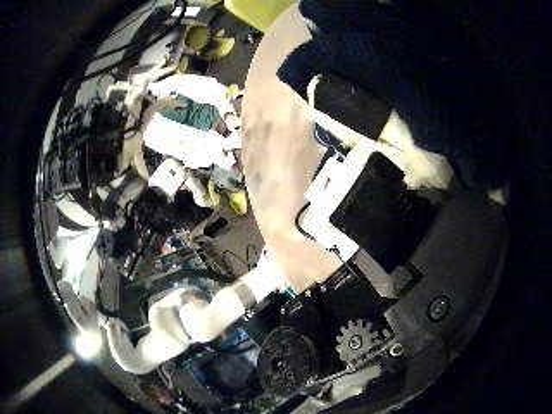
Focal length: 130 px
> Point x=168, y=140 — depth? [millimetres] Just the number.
561
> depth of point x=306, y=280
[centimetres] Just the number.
24.9
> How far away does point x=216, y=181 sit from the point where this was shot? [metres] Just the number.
1.307
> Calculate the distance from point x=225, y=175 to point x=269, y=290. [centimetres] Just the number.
119.2
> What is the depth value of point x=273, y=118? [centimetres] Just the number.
20.9
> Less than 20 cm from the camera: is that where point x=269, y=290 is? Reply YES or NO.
NO
